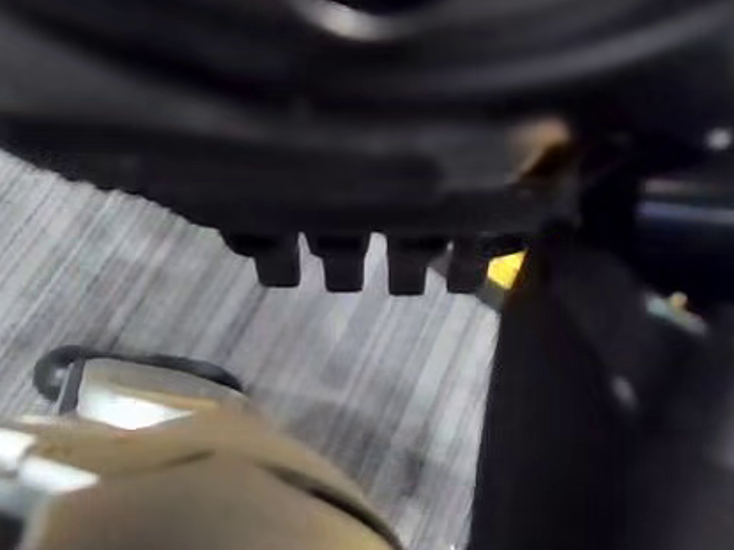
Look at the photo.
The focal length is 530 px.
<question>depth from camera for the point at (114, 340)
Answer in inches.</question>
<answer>22 in</answer>
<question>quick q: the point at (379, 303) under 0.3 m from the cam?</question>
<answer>no</answer>
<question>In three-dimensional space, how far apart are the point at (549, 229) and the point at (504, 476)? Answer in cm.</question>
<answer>3 cm</answer>
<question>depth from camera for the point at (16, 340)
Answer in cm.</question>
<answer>53 cm</answer>
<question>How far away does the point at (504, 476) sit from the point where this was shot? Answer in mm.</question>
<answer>60 mm</answer>
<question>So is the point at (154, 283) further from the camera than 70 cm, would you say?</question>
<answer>no</answer>
